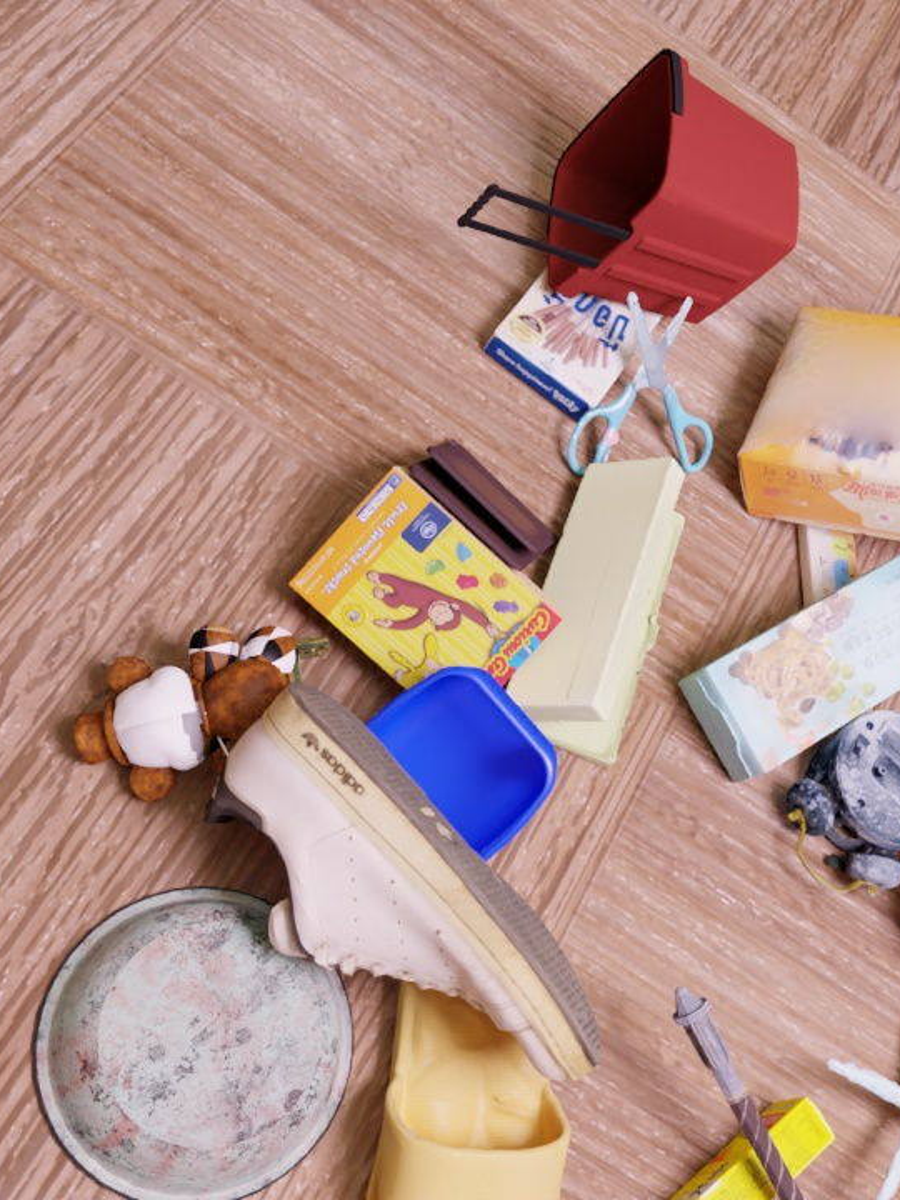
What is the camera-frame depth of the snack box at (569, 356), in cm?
103.0
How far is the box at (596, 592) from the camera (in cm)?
93.5
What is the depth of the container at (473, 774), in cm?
82.5
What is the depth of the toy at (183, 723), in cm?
79.9
